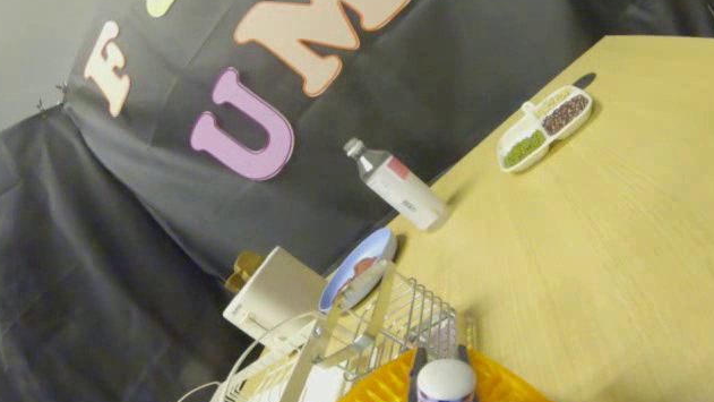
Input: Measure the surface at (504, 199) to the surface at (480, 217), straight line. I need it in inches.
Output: About 1.6in.
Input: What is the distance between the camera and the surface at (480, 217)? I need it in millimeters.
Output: Maybe 444mm.
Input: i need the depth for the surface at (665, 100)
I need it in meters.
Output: It's roughly 0.266m from the lens.
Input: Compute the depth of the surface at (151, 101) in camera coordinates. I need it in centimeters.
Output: 99.6cm or so.
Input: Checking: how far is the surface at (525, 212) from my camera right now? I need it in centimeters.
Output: 36.0cm from the camera.
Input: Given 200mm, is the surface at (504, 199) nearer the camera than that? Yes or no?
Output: no
